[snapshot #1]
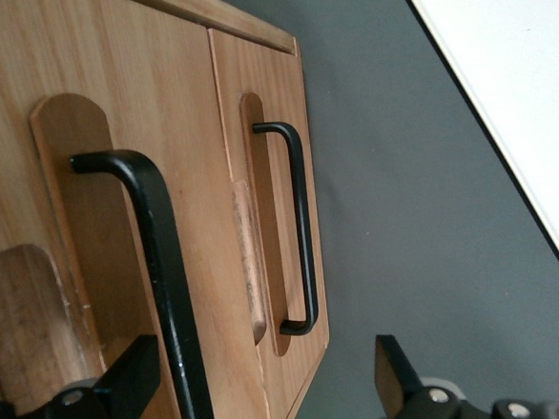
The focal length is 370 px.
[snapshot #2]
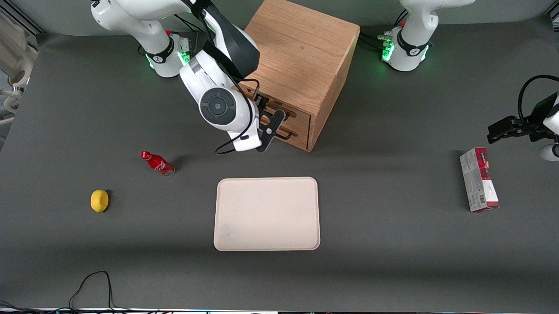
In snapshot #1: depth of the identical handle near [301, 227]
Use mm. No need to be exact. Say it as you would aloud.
two hundred seventy-nine millimetres
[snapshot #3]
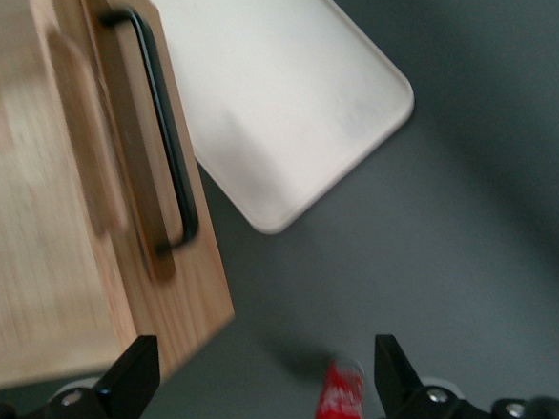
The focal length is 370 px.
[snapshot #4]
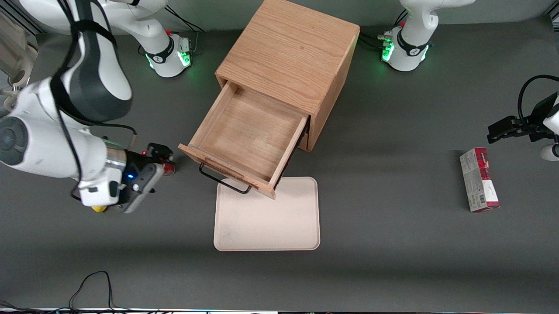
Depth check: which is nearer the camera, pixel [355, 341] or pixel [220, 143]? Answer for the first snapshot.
pixel [220, 143]
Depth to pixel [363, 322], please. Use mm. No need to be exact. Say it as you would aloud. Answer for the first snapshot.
four hundred twenty-one millimetres
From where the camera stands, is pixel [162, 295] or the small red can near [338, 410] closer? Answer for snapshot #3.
pixel [162, 295]
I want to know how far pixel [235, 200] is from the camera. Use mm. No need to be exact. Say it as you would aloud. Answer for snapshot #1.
two hundred forty-nine millimetres
